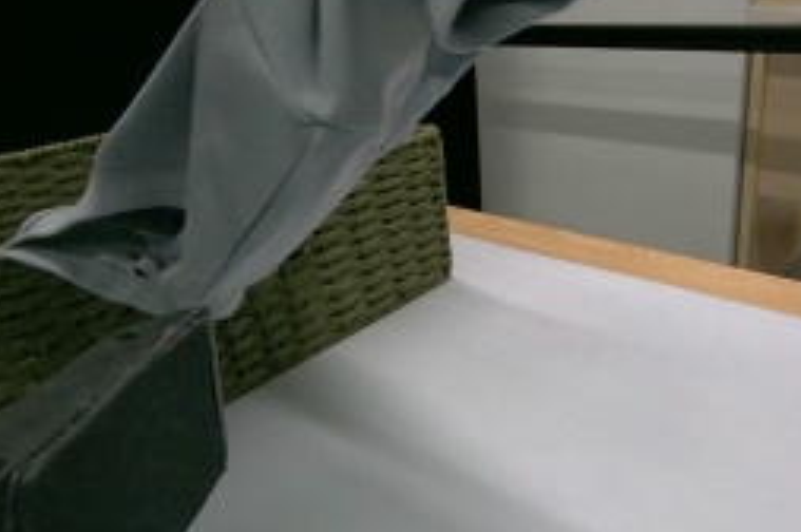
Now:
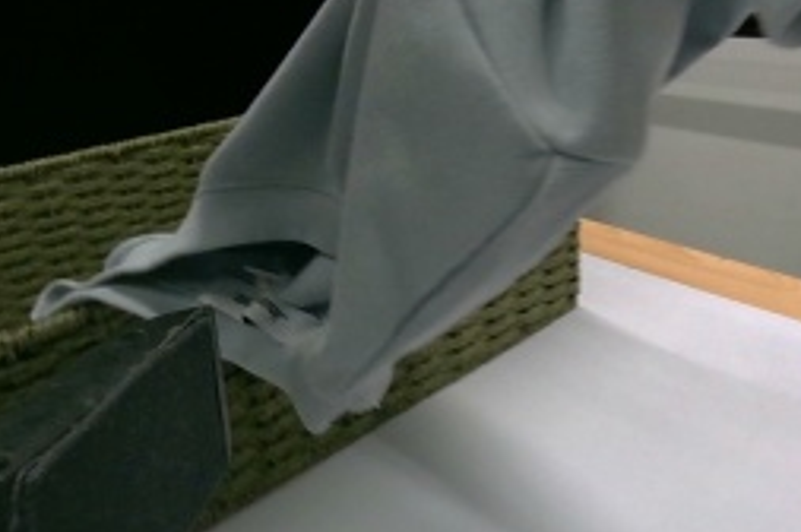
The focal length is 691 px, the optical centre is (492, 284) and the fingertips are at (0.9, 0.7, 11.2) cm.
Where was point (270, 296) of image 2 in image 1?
[157, 251]
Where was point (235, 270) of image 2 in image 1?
[129, 234]
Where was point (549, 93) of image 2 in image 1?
[314, 87]
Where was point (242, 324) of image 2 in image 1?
[134, 275]
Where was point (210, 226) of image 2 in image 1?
[104, 197]
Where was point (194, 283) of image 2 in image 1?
[95, 245]
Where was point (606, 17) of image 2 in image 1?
[345, 38]
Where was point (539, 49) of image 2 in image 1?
[308, 60]
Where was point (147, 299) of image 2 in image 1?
[54, 258]
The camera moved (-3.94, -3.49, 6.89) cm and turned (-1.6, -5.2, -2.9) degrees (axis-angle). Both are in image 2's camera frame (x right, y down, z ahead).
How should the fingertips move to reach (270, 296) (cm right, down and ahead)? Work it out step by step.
Match in image 1: (157, 251)
Lens distortion: small
With the camera's turn undone = (157, 251) rotated by (1.6, 5.2, 2.9) degrees = (233, 218)
Parallax in y = 218 - 296 = -78 px
Pixels from centre = 218 - 284 = -66 px
Depth = (focal length * move down - pixels from centre * move ahead) / parallax = (691 * (-3.49) - (-66) * 6.89) / (-78) = (-2411.59 - (-454.74)) / (-78) = -1956.85 / (-78) = 25.1 cm
Right of the camera = (x - centre x) * depth / focal length = (270 - 492) * 25.1 / 691 = -8.1 cm
Down from the camera = (y - centre y) * depth / focal length = (296 - 284) * 25.1 / 691 = 0.4 cm
Offset = (right, down, depth) - fingertips = (-8.1, 0.4, 25.1) - (0.9, 0.7, 11.2) = (-9.0, -0.3, 13.9) cm
Between the fingers? no
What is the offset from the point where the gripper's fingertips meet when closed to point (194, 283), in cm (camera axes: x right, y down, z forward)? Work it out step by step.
Match in image 1: (95, 245)
Lens distortion: small
With the camera's turn undone = (95, 245) rotated by (1.6, 5.2, 2.9) degrees = (176, 210)
Parallax in y = 210 - 283 = -73 px
Pixels from centre = 210 - 284 = -74 px
Depth = (focal length * move down - pixels from centre * move ahead) / parallax = (691 * (-3.49) - (-74) * 6.89) / (-73) = (-2411.59 - (-509.86)) / (-73) = -1901.73 / (-73) = 26.1 cm
Right of the camera = (x - centre x) * depth / focal length = (194 - 492) * 26.1 / 691 = -11.3 cm
Down from the camera = (y - centre y) * depth / focal length = (283 - 284) * 26.1 / 691 = 0.0 cm
Offset = (right, down, depth) - fingertips = (-11.3, 0.0, 26.1) - (0.9, 0.7, 11.2) = (-12.2, -0.7, 14.9) cm
Between the fingers? no
